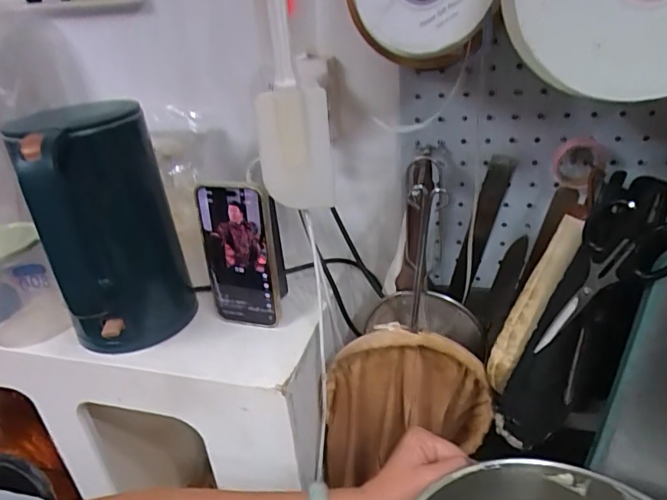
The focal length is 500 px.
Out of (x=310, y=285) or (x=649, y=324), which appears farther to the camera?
(x=310, y=285)

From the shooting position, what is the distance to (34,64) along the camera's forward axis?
2.234 ft

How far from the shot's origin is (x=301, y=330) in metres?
0.55

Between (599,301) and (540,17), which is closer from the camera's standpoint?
(540,17)

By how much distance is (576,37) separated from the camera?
0.35 meters

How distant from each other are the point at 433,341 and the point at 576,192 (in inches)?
8.73

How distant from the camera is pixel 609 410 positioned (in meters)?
0.46

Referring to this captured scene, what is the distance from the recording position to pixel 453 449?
41.4cm

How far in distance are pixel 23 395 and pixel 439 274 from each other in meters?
0.54

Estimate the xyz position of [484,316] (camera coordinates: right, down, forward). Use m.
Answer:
(0.196, 0.087, 0.662)

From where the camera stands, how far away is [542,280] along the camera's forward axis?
1.584 feet

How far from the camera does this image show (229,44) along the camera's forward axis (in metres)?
0.53

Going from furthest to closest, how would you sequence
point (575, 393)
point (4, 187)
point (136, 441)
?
point (136, 441)
point (4, 187)
point (575, 393)

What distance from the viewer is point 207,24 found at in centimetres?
54.3

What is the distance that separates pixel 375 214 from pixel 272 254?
0.590ft

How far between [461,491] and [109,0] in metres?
0.65

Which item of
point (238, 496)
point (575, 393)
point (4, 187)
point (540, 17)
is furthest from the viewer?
point (4, 187)

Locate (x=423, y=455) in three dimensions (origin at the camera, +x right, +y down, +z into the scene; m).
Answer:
(0.073, 0.169, 0.411)

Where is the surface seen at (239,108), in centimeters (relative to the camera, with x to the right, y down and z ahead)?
(-11.4, -17.0, 60.7)

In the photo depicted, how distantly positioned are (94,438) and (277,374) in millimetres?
302

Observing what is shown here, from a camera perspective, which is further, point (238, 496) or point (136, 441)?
point (136, 441)

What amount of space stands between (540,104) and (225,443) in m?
0.49

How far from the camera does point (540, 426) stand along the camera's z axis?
47.3 cm
